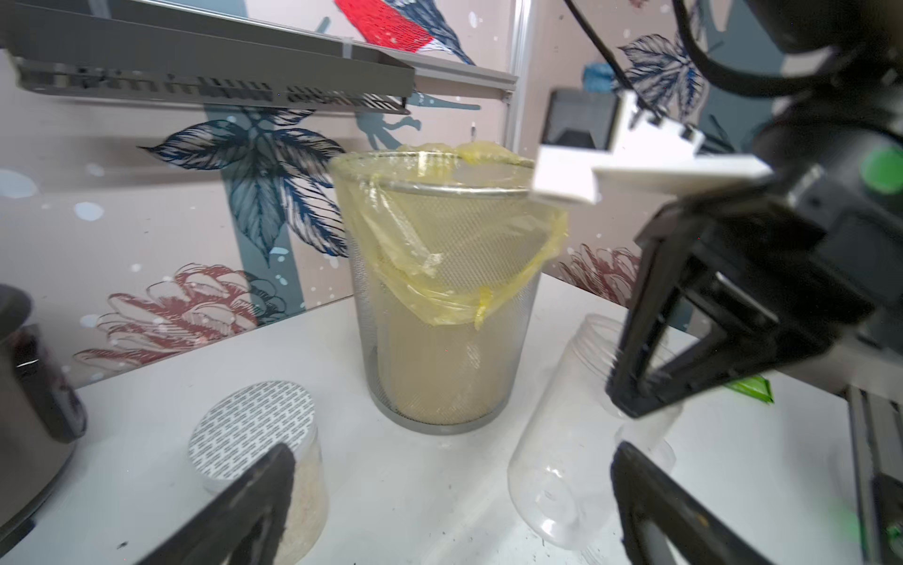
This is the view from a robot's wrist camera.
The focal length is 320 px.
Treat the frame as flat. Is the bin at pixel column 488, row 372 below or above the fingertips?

In the frame, the bin at pixel column 488, row 372 is above the fingertips.

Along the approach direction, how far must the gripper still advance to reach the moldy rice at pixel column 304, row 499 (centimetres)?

Still 9.0 centimetres.

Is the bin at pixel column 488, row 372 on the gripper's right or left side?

Looks like right.

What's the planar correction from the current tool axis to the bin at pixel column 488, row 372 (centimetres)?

In gripper coordinates, pointing the fingers straight at the bin at pixel column 488, row 372 calls for a shift of 4.4 centimetres to the right and 16.4 centimetres down.

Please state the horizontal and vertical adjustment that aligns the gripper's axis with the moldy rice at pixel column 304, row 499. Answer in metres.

It's 0.117 metres to the left and 0.178 metres down in the gripper's frame.

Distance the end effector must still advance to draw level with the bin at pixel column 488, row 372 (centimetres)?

About 21.1 centimetres.

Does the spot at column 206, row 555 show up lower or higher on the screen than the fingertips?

The spot at column 206, row 555 is lower in the photo.

